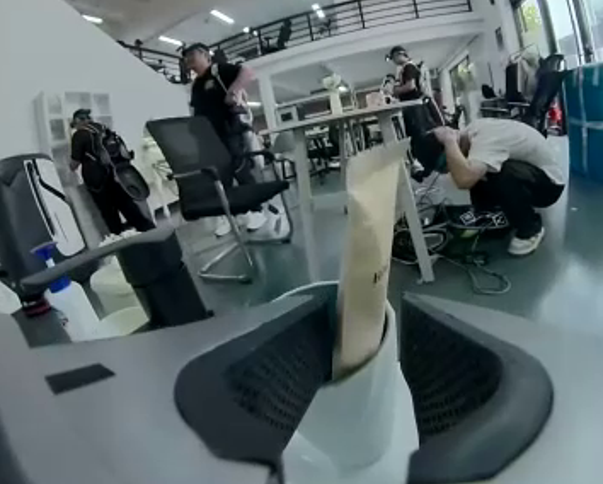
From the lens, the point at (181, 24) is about 565.5 centimetres away.
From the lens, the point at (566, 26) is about 140.6 centimetres away.
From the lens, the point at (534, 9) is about 182.7 centimetres away.
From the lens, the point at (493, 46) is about 309.2 centimetres away.
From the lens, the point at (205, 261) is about 185.3 centimetres away.
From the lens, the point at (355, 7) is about 408.4 centimetres away.
